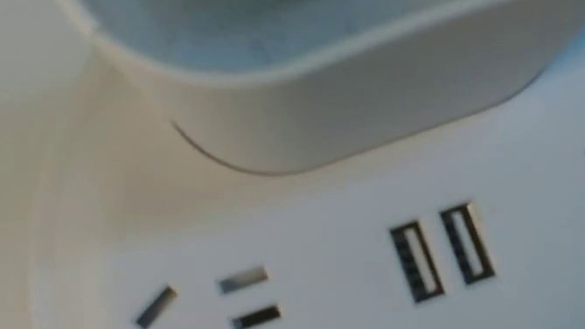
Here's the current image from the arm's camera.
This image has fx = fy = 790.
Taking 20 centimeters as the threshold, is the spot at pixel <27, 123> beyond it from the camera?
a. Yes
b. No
b. No
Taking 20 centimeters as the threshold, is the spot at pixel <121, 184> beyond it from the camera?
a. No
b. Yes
a. No
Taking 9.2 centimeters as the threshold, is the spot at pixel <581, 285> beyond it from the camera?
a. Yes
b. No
a. Yes
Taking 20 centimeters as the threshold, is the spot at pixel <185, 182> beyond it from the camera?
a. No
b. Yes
a. No
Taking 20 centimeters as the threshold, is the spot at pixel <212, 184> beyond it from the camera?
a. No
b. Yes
a. No
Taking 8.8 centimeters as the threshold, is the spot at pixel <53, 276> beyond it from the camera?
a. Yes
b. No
a. Yes
